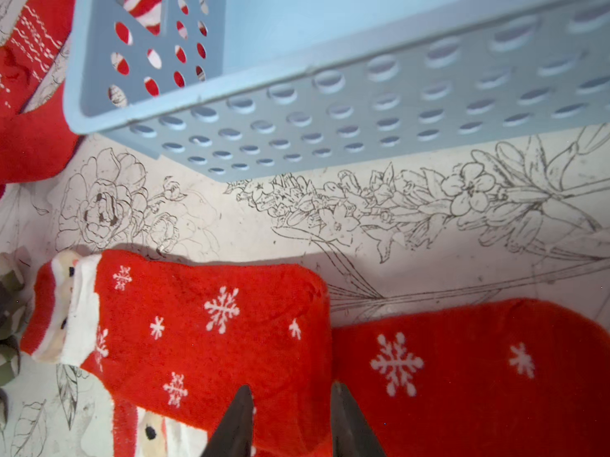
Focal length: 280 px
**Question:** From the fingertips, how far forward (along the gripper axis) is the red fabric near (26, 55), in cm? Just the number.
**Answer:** 27.8

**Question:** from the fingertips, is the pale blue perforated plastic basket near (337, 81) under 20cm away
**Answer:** yes

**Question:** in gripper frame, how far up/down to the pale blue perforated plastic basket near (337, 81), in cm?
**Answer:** 9.1 up

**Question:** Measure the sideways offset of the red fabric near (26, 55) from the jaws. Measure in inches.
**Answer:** 11.0 left

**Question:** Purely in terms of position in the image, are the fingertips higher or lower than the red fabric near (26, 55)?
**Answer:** lower

